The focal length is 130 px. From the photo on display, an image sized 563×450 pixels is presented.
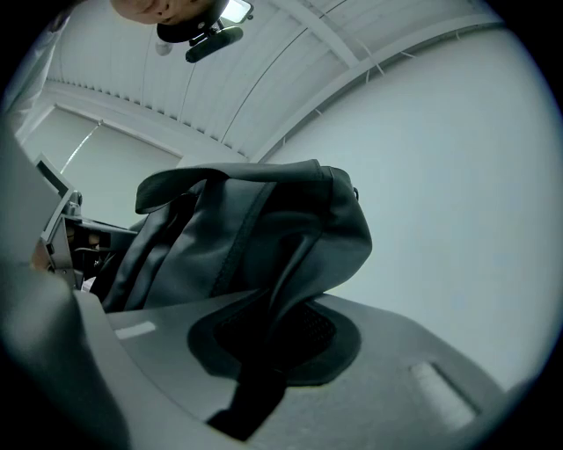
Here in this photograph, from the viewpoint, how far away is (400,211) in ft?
1.362

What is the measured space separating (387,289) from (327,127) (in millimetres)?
1188

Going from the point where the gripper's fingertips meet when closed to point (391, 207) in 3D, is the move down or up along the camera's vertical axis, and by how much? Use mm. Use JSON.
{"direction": "up", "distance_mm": 121}

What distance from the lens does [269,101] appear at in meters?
1.135

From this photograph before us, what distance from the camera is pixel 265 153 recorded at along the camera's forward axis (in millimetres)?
1611

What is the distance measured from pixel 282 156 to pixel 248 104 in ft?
2.419

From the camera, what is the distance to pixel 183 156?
1.466 meters

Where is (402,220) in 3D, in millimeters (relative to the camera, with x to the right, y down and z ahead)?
(464, -17, 402)

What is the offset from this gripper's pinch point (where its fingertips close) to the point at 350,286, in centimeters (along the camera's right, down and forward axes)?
(29.5, 20.5, 37.6)

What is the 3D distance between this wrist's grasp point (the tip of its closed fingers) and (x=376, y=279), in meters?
0.503

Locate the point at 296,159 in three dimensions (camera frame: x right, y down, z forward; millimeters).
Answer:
(141, -607, 1160)

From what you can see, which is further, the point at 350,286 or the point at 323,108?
the point at 323,108

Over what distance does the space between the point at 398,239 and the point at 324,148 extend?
2.675 feet

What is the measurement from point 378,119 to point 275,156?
1.219 meters

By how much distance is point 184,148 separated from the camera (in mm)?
1443

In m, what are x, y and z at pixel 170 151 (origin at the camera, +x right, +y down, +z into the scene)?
(-1.535, -1.015, 1.388)

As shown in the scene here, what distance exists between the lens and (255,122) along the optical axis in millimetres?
1386

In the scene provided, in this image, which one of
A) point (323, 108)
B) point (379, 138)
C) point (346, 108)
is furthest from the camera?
point (323, 108)

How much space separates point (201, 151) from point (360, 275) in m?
2.156

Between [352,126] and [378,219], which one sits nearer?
[378,219]

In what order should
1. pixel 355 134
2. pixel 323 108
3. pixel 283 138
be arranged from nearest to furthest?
pixel 355 134, pixel 323 108, pixel 283 138

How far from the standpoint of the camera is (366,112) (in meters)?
0.652

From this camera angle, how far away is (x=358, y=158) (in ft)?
2.095

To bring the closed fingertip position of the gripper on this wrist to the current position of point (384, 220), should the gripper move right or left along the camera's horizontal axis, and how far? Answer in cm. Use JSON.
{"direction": "right", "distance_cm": 42.9}

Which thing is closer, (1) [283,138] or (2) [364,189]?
(2) [364,189]

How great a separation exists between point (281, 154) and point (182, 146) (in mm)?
1384

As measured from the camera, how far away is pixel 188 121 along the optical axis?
1.336 meters
